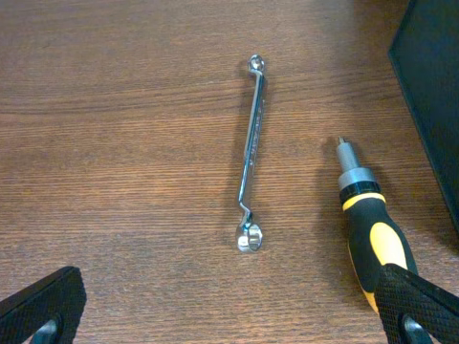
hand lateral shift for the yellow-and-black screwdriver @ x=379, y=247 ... 0.076 meters to the right
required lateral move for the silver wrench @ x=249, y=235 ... right
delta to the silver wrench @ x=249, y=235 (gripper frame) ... 0.011 meters to the right, 0.048 meters down, 0.086 meters forward
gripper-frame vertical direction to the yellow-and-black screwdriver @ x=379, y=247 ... down
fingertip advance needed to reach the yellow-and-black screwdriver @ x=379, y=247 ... 0.055 meters
